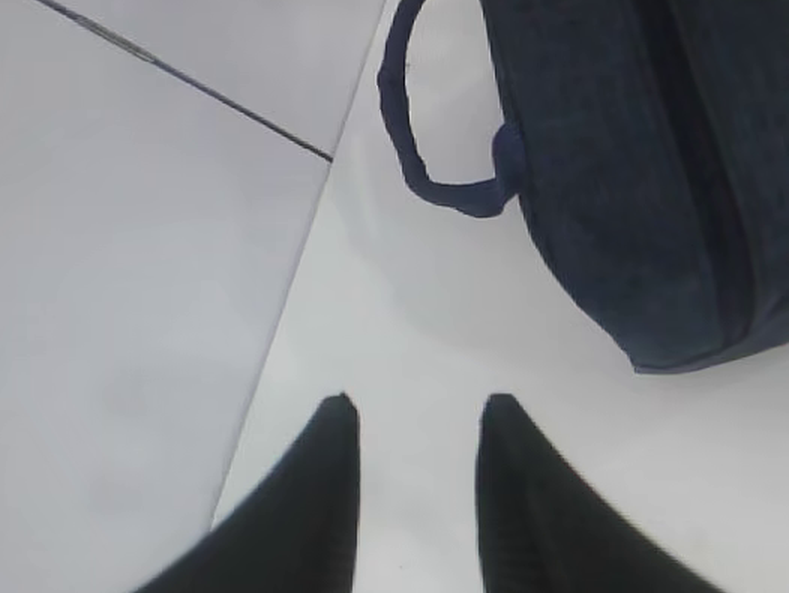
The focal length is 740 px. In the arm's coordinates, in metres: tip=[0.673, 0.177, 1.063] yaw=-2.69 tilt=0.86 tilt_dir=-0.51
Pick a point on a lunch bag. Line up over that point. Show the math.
Lunch bag: at (687, 146)
Spot straight below the gripper: (755, 485)
Gap right in the picture ≈ 0.021 m (measured in the arm's xy plane; from this camera angle, the point appears left of the landing spot)
Gap up in the picture ≈ 0.103 m
Picture right, in the arm's axes = (cos(yaw), sin(yaw)) = (cos(-2.69), sin(-2.69)) = (-0.900, -0.436)
Picture up, in the arm's axes = (-sin(yaw), cos(yaw)) = (0.436, -0.900)
Move = gap right * picture right + gap up * picture up = 0.021 * (-0.900, -0.436) + 0.103 * (0.436, -0.900) = (0.026, -0.102) m
New position = tip + move = (0.673, 0.177) + (0.026, -0.102) = (0.699, 0.075) m
Distance to move = sqrt(0.026^2 + (-0.102)^2) = 0.105 m
Lined up to begin with (within 0.02 m)? 0.105 >= 0.02, so no
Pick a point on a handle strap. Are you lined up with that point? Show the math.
Handle strap: at (483, 198)
Spot straight below the gripper: (755, 485)
Gap right in the picture ≈ -0.057 m
Gap up in the picture ≈ 0.104 m
Picture right, in the arm's axes = (cos(yaw), sin(yaw)) = (cos(-2.69), sin(-2.69)) = (-0.900, -0.436)
Picture up, in the arm's axes = (-sin(yaw), cos(yaw)) = (0.436, -0.900)
Move = gap right * picture right + gap up * picture up = -0.057 * (-0.900, -0.436) + 0.104 * (0.436, -0.900) = (0.097, -0.069) m
New position = tip + move = (0.673, 0.177) + (0.097, -0.069) = (0.770, 0.108) m
Distance to move = sqrt(0.097^2 + (-0.069)^2) = 0.119 m
Lined up (within 0.02 m)? 0.119 >= 0.02, so no
